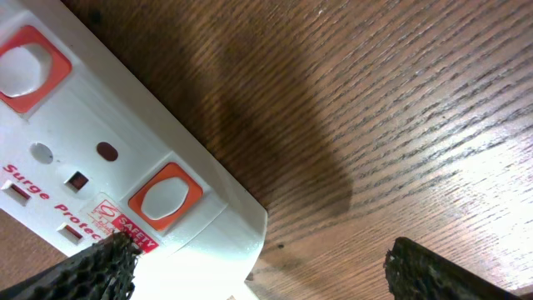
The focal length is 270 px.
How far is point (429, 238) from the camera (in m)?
0.119
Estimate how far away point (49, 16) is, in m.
0.079
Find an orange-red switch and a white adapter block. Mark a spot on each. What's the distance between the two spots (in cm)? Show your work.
Orange-red switch: at (169, 194), depth ≈ 9.0 cm
White adapter block: at (108, 170), depth ≈ 8.7 cm
Gap in the image plane ≈ 2.0 cm
Depth gap = 9.0 - 8.7 = 0.3 cm
Straight-line distance = √(gap in the image plane² + depth gap²) = √(2.0² + 0.3²) = 2.0 cm
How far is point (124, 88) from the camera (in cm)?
8.6
